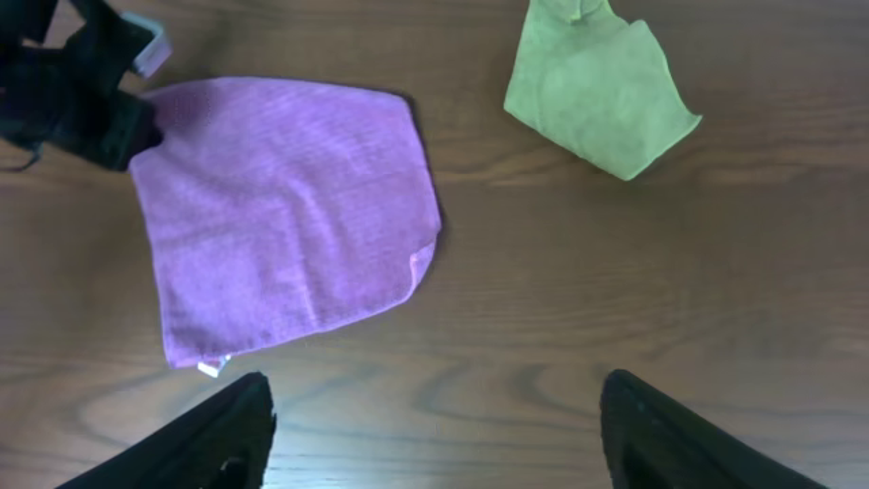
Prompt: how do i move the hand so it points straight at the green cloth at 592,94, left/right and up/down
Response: 6.4 in to the right, then 0.9 in up.

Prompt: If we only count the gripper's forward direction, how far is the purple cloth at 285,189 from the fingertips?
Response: 14.3 in.

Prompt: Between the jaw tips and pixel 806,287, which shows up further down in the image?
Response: The jaw tips.

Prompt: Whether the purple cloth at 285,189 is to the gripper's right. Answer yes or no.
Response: No.

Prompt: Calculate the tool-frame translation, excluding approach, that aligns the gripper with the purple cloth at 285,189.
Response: 6.0 in to the left, then 2.7 in down.

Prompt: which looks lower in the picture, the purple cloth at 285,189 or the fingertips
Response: The fingertips.

